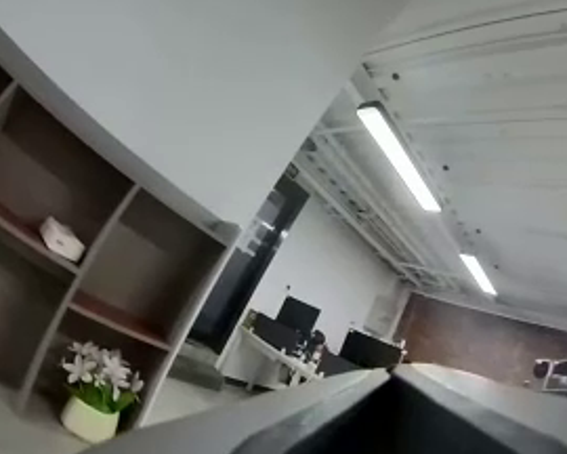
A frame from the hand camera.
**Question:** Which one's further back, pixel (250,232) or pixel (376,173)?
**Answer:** Pixel (250,232)

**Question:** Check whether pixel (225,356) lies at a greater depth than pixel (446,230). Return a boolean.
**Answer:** True

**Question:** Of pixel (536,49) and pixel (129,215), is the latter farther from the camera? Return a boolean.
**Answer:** False

